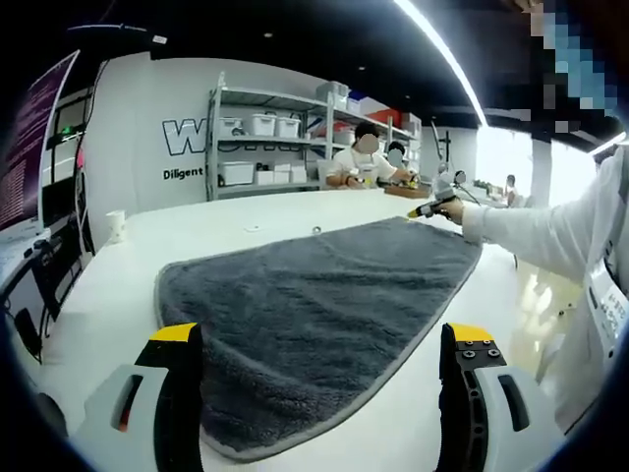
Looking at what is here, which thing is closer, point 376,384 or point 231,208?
point 376,384

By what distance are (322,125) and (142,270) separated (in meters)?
3.436

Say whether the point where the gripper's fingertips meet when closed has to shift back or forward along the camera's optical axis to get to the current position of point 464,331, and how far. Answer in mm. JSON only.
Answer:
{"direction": "back", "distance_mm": 43}

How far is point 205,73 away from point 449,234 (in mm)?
3119

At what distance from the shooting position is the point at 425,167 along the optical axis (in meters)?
5.513

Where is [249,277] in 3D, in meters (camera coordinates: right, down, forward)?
(-0.101, 0.062, 0.287)

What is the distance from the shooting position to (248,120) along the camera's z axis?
1.992 meters

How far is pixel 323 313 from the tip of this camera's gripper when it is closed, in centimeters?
10.7

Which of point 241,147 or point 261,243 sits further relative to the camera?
point 241,147

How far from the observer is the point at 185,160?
6.825ft

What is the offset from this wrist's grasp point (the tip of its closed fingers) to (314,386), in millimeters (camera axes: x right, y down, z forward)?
(-1, 68, 7)

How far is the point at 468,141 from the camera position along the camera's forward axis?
4.517m

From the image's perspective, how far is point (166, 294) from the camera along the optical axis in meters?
0.218

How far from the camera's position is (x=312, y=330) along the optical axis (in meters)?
0.196

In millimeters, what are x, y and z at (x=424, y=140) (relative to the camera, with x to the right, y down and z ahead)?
(3254, -2938, 5350)

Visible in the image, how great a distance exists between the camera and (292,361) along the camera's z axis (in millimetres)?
156

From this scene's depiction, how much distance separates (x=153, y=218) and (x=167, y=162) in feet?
6.330

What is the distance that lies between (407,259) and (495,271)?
212 millimetres

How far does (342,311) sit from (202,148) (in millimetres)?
2735

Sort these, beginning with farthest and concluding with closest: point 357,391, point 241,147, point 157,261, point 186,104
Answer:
point 241,147 > point 186,104 > point 157,261 > point 357,391

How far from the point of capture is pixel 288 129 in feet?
7.350

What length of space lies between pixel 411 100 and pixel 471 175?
111.19 inches

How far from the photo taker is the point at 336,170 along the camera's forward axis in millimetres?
1780

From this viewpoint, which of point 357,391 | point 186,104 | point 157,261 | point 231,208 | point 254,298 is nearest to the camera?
point 357,391

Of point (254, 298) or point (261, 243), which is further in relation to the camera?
point (261, 243)

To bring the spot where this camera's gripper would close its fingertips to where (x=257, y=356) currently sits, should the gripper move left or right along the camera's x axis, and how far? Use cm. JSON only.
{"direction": "left", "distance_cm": 5.1}

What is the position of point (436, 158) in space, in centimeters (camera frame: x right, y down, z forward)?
(350.4, -226.8, 515.7)
